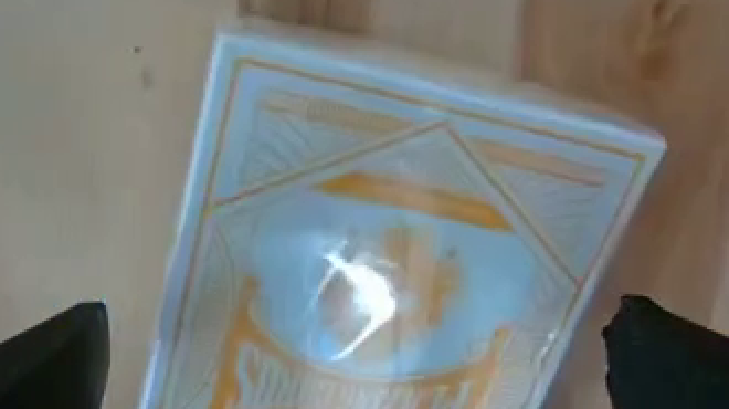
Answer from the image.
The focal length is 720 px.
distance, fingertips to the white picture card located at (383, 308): 5 mm
